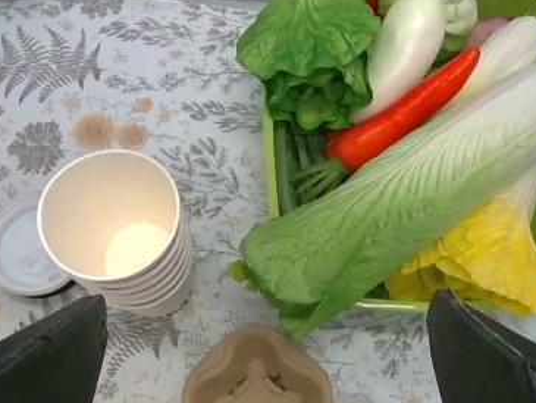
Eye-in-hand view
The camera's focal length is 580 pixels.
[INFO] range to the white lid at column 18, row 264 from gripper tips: 0.436 meters
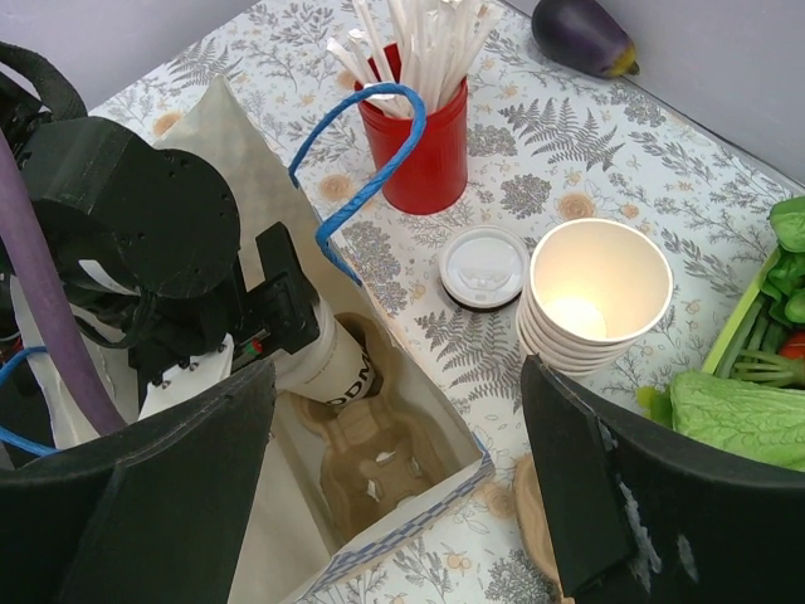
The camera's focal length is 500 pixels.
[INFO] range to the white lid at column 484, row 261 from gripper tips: 0.382 meters
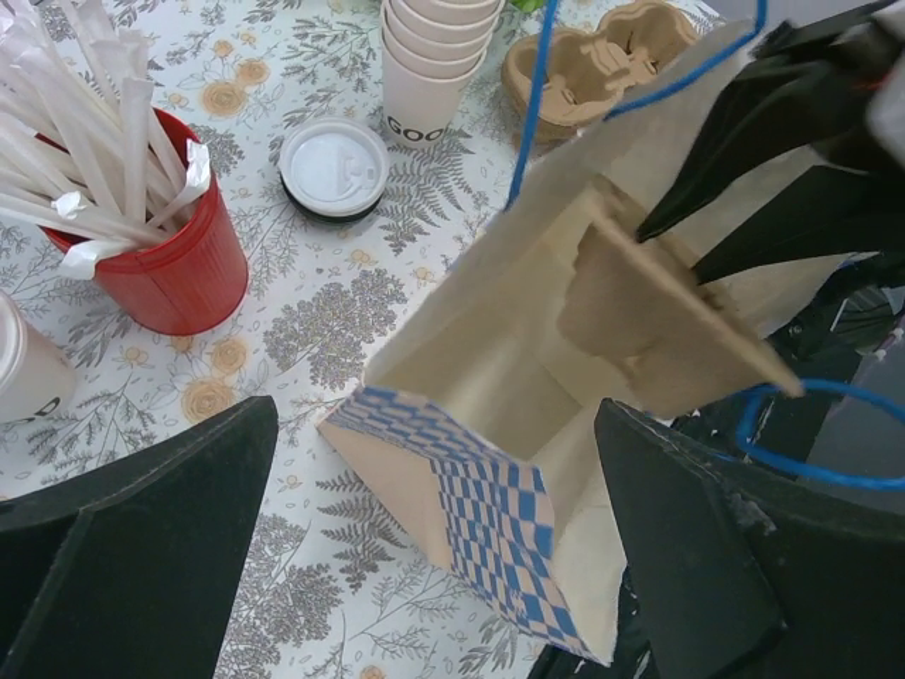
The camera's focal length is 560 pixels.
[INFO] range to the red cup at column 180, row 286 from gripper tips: 0.285 meters
